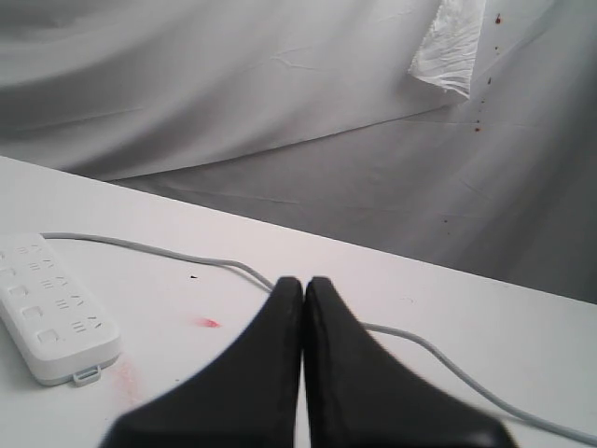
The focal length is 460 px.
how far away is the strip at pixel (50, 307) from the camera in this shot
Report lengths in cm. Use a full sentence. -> The depth of the strip at pixel (50, 307) is 42.2 cm.
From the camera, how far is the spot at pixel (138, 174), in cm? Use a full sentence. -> The scene depth at the spot at pixel (138, 174) is 132.1 cm.
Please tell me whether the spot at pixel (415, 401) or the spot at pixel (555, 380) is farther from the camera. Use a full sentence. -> Between the spot at pixel (415, 401) and the spot at pixel (555, 380), the greater distance from the camera belongs to the spot at pixel (555, 380).
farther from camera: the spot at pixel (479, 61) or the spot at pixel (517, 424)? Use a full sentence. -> Of the spot at pixel (479, 61) and the spot at pixel (517, 424), the one with the larger depth is the spot at pixel (479, 61).
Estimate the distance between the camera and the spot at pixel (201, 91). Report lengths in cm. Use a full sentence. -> The scene depth at the spot at pixel (201, 91) is 117.9 cm.
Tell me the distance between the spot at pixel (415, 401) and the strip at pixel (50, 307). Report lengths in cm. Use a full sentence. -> Going straight from the spot at pixel (415, 401) to the strip at pixel (50, 307) covers 43.8 cm.
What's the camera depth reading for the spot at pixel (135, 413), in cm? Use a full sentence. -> In camera coordinates, the spot at pixel (135, 413) has a depth of 5.6 cm.
